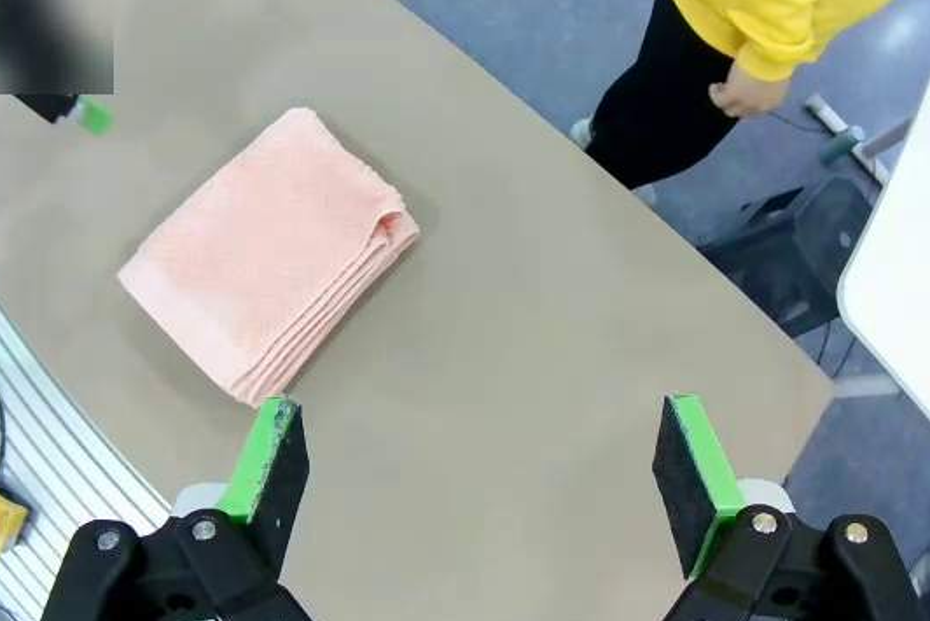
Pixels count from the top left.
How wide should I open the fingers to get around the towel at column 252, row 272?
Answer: 25.4 cm
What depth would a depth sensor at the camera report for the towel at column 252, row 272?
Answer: 60.2 cm
